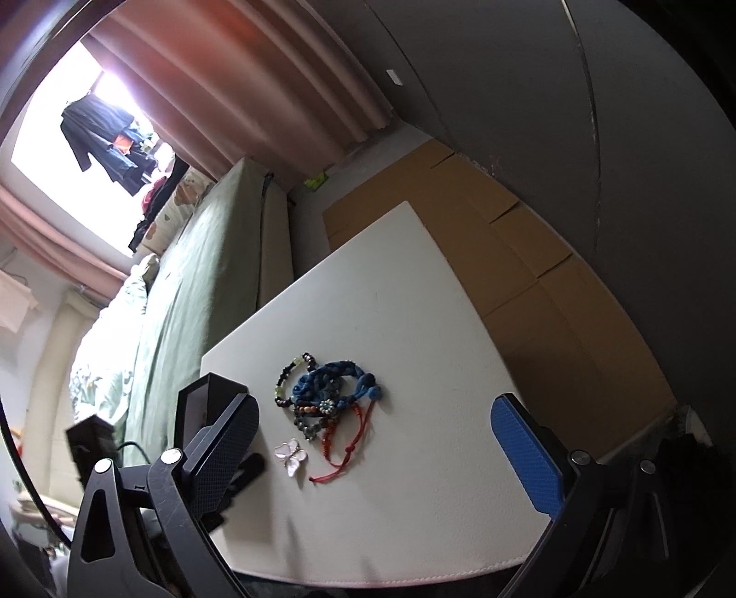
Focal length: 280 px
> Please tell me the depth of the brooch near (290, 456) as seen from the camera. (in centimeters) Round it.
Looks like 25 cm.
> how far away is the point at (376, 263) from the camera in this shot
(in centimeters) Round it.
Depth: 30 cm.
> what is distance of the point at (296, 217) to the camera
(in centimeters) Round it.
Maybe 149 cm.
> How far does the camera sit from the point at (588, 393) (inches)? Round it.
Approximately 18 in.
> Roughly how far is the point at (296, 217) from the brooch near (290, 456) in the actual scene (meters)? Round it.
Approximately 1.46 m.
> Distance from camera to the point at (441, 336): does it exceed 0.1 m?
yes
